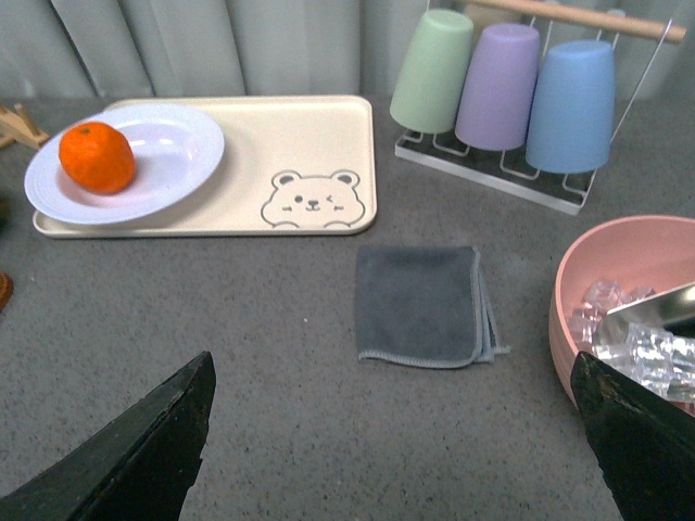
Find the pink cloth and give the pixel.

not in frame

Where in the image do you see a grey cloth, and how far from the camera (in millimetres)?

422,305, 409 mm

